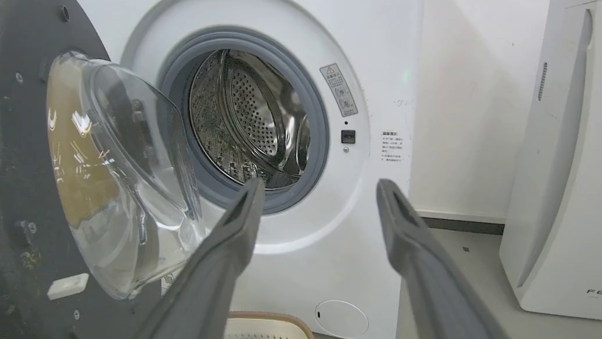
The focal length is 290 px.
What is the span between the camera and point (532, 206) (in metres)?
0.61

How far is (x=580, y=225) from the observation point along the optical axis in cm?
51.3

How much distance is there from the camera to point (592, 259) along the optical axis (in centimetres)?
53.2

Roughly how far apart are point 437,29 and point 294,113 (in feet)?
1.51

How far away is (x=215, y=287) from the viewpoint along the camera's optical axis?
0.07m

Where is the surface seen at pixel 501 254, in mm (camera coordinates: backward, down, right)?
(-783, 246, 578)

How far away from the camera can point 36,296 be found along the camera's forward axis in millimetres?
169

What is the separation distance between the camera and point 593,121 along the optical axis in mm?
442

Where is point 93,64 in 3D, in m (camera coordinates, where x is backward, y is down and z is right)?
(-0.291, -0.105, -0.207)

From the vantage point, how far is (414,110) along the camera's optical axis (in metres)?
0.39

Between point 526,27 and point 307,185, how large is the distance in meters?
0.72

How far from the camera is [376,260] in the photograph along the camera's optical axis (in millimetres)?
502

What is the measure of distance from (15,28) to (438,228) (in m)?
1.07

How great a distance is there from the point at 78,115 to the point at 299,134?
64.2 cm

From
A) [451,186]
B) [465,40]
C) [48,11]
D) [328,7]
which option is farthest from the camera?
[451,186]

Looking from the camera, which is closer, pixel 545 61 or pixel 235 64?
pixel 545 61

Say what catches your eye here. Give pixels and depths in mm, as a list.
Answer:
- drum (255, 116): 910 mm

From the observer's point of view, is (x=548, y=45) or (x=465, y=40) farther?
(x=465, y=40)
